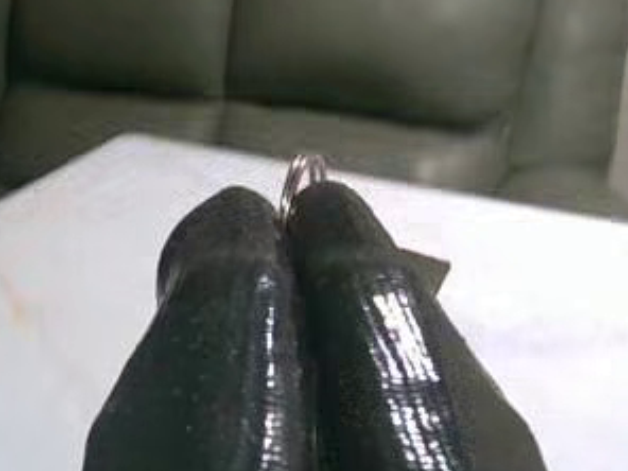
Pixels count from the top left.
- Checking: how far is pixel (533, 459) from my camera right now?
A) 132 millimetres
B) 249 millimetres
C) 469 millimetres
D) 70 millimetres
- D
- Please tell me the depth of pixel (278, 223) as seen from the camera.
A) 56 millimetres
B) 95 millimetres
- B
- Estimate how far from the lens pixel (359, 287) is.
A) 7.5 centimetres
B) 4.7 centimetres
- A
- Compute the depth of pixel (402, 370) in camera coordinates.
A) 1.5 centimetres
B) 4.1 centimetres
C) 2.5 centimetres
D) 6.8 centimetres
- D
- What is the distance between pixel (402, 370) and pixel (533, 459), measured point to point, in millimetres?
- 12 millimetres.
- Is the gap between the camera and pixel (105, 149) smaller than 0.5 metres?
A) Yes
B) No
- B
